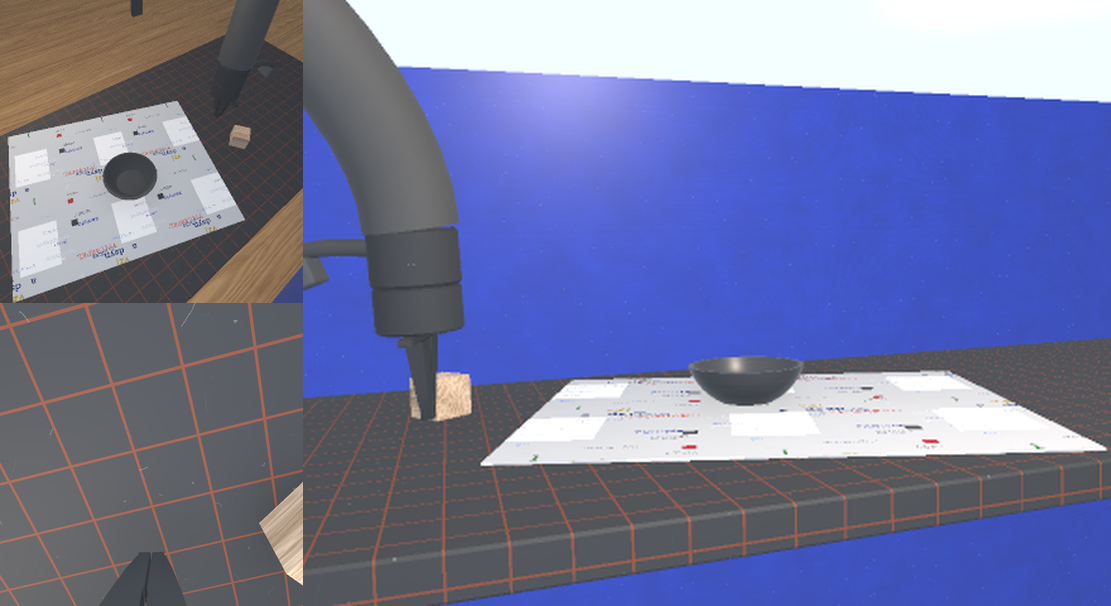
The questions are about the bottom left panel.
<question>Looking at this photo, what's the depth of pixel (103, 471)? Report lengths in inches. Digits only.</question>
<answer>5.4</answer>
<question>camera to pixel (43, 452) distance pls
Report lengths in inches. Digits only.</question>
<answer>5.3</answer>
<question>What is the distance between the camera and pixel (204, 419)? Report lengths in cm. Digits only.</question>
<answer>12.5</answer>
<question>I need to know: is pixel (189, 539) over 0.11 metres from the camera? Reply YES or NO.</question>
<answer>YES.</answer>
